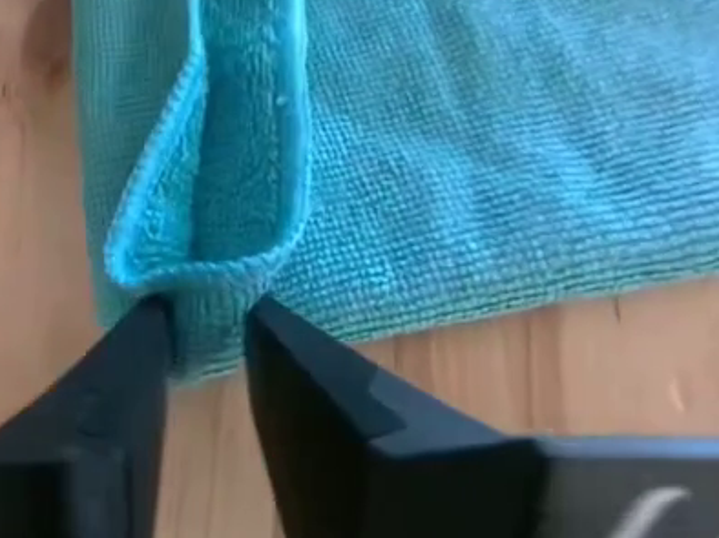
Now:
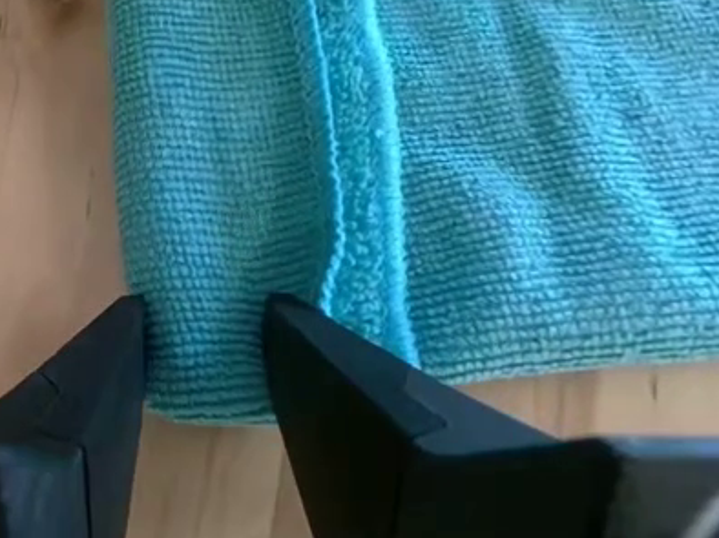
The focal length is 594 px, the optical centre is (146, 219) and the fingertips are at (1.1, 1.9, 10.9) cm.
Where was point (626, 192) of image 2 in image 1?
[542, 149]
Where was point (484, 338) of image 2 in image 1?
[416, 292]
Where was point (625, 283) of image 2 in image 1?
[540, 228]
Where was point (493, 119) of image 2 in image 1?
[420, 96]
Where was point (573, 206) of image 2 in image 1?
[494, 167]
